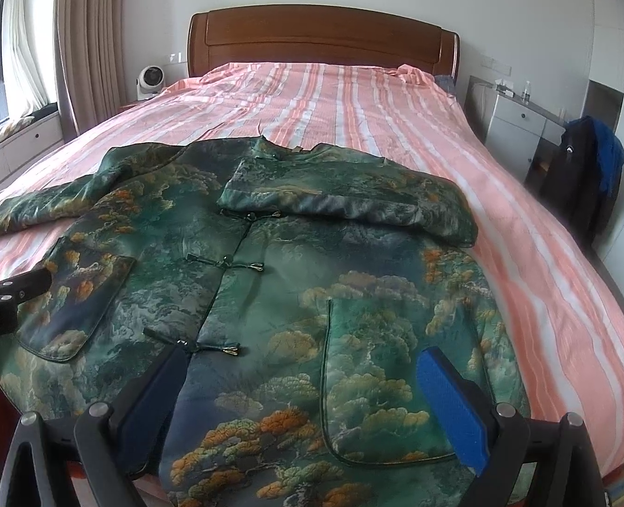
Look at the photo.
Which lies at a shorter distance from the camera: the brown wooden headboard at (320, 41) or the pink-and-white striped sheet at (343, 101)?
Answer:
the pink-and-white striped sheet
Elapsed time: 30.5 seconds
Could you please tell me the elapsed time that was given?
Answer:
The elapsed time given is 30.5 seconds.
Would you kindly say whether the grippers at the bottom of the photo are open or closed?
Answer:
They look open.
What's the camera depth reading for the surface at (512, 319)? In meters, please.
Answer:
about 0.271 m
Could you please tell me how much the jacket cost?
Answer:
Can't tell from the photo.
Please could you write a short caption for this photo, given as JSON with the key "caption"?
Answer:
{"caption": "A patterned garment spread out on a bed in a bright room"}
